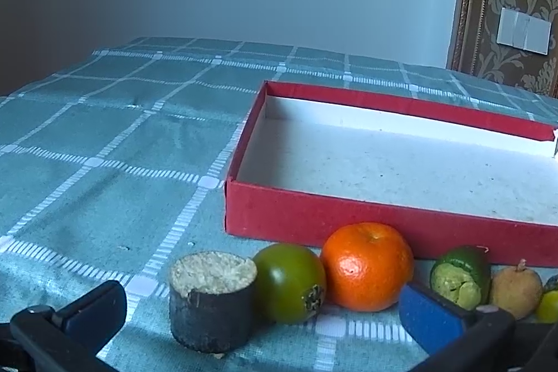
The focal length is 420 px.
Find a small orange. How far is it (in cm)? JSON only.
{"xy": [369, 261], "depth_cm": 17.2}
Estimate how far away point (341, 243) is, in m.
0.181
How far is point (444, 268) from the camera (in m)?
0.182
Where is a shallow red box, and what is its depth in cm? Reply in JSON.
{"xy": [323, 158], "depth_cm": 31.2}
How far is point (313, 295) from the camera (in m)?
0.163
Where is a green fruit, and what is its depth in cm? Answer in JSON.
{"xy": [289, 289], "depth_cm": 16.3}
